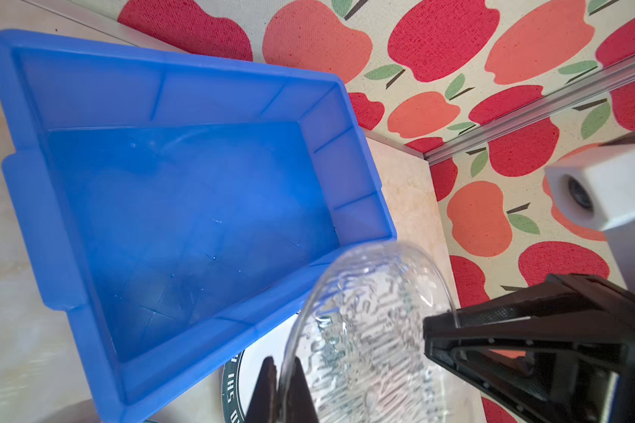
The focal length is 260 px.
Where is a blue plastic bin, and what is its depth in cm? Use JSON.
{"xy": [192, 177], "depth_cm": 30.0}
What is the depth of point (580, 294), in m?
0.14
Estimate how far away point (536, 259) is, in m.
0.58
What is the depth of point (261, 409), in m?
0.07
